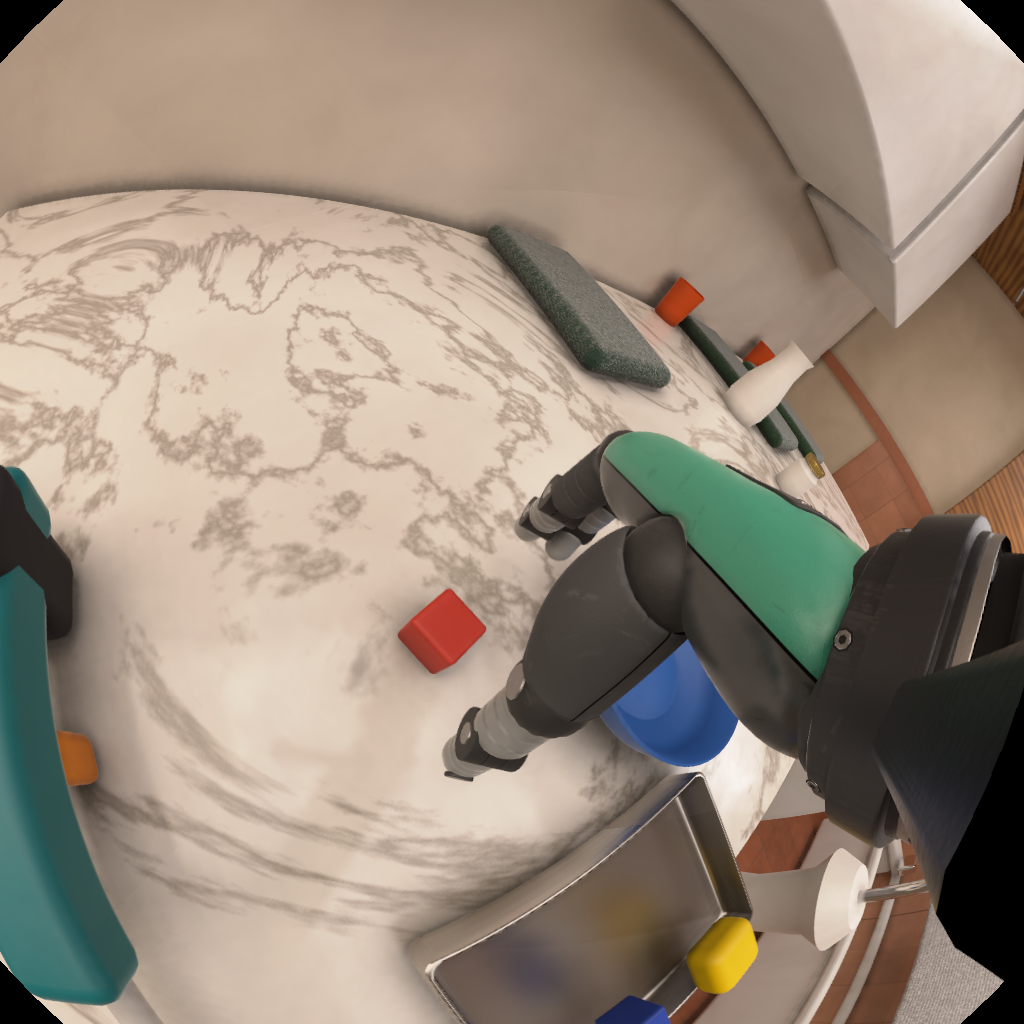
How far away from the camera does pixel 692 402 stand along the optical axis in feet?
2.450

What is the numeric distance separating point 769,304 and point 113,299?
186.4cm

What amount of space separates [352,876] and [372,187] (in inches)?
33.93

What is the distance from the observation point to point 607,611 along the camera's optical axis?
95 millimetres

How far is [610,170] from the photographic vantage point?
63.7cm

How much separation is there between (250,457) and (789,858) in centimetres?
281.3

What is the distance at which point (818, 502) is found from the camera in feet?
3.339

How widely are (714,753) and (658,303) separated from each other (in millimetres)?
1222

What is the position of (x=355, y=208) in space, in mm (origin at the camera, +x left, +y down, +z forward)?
(260, -505, 517)

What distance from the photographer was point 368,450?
294 mm

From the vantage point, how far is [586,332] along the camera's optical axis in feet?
1.745

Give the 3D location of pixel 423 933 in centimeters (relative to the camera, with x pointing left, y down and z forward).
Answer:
(4.9, 23.2, 13.6)

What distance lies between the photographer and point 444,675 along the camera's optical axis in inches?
9.27

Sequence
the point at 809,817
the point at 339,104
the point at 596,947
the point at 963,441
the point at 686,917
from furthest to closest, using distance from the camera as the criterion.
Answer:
the point at 809,817, the point at 963,441, the point at 339,104, the point at 686,917, the point at 596,947

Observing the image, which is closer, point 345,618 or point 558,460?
point 345,618

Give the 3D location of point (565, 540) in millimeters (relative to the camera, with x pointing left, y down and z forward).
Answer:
(-33, 18, 253)

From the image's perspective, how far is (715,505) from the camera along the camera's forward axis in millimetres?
86

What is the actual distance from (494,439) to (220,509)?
0.790 feet

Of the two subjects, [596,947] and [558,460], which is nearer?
[596,947]

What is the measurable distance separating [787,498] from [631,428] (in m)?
0.473

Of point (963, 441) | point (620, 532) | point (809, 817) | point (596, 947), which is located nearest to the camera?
point (620, 532)

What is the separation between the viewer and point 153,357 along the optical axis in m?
0.224

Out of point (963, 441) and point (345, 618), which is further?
point (963, 441)
